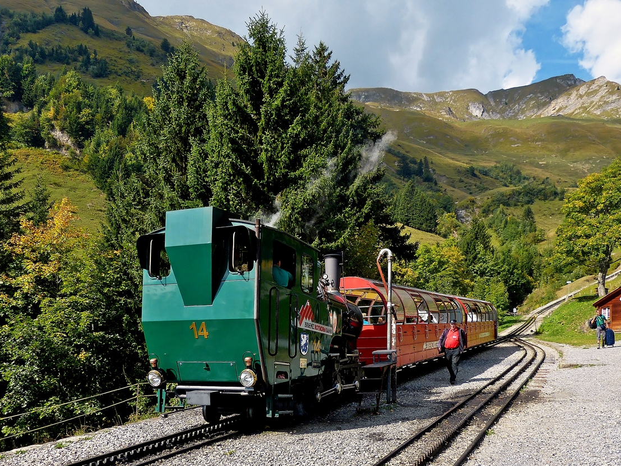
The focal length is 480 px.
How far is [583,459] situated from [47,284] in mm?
26008

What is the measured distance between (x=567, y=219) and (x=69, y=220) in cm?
4773

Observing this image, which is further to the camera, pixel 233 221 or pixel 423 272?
pixel 423 272

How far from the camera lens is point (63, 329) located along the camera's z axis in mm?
18522

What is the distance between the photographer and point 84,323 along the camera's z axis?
1840 centimetres

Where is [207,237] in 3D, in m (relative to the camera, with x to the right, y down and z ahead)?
(-1.80, 0.08, 8.28)

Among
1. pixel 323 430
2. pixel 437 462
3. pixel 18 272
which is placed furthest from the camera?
pixel 18 272

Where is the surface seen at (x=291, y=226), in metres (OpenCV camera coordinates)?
(-0.78, -0.26, 19.57)

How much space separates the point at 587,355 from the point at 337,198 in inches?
611

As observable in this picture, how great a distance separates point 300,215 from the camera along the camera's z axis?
20.1 metres

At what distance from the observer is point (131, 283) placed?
841 inches

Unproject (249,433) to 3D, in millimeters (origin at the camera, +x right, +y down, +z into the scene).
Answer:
(-1204, 3963, 9376)

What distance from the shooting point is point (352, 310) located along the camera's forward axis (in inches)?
549

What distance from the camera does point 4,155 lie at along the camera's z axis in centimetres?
2554

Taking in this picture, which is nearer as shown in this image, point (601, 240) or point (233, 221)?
point (233, 221)

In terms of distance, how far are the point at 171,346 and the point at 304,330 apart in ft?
8.62

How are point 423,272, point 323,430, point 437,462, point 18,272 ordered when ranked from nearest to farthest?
point 437,462
point 323,430
point 18,272
point 423,272

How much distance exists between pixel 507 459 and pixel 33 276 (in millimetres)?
22957

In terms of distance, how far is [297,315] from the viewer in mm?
9466

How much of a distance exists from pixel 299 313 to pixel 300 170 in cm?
1124

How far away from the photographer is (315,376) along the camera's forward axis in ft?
34.7

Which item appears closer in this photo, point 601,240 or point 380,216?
point 380,216

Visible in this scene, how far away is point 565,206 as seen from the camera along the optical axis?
51007 millimetres
